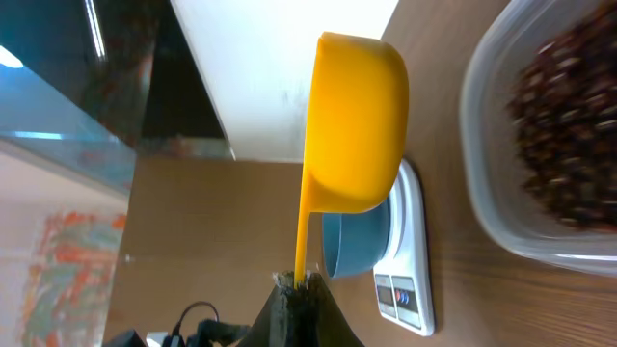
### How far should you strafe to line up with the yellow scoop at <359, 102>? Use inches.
Right: 0.7 in.

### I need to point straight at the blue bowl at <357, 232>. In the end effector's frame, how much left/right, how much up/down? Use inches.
Right: 2.3 in and down: 5.6 in.

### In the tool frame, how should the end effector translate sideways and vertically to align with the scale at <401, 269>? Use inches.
Right: 4.6 in and down: 7.8 in.

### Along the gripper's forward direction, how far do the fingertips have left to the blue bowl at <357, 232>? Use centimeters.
Approximately 23.0 cm.

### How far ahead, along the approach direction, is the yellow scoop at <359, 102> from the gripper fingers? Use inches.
Approximately 1.0 in.

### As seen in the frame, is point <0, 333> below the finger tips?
Yes.

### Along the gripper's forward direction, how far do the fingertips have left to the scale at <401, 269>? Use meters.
Approximately 0.230 m.

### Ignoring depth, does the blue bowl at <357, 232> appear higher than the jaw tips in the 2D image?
Yes.

